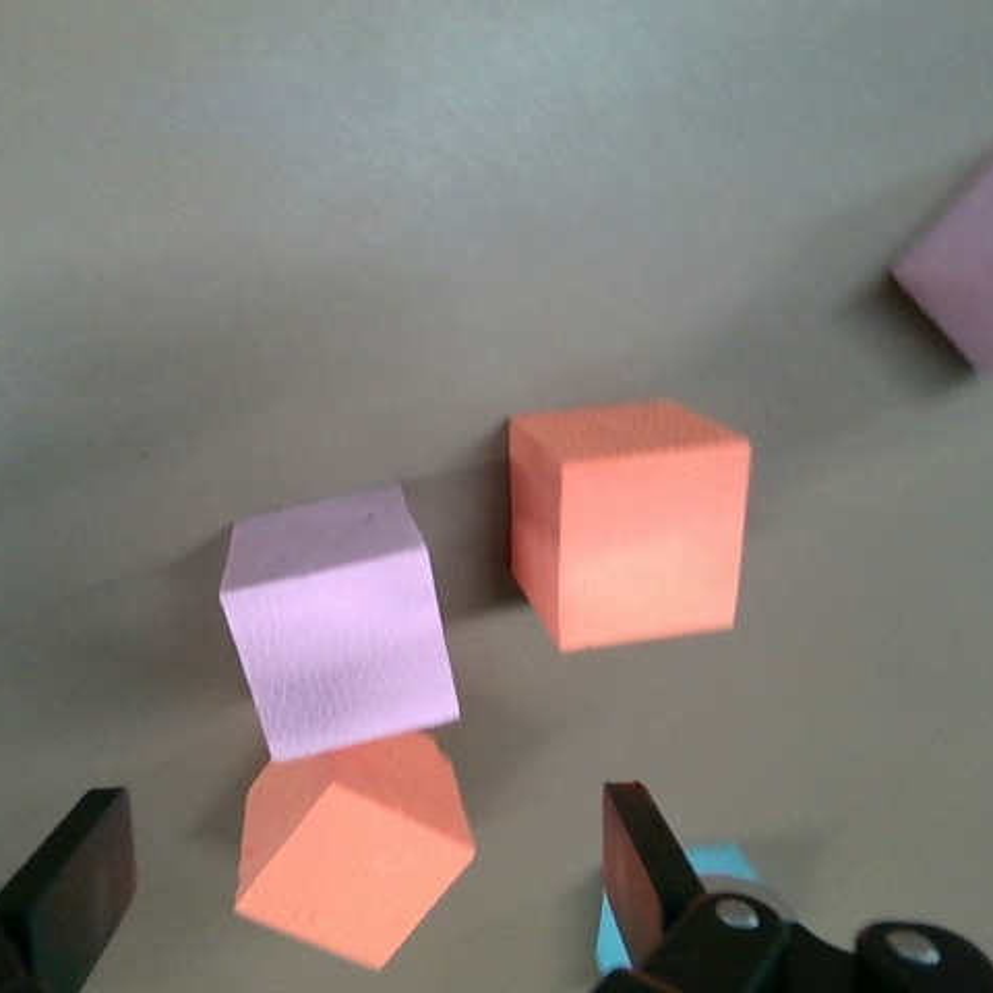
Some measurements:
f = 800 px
**If objects are stored in an array ordered by image column, with index 0 at the left, which gets index 0: the orange block at pixel (632, 491) or the purple block at pixel (327, 590)?**
the purple block

**If this photo were rotated 180 degrees, would the purple block at pixel (327, 590) end up right of centre?**
yes

**Would a small rightward step of the gripper, as seen by the wrist camera, shrink its side-to-side gap to the orange block at pixel (632, 491)?**
yes

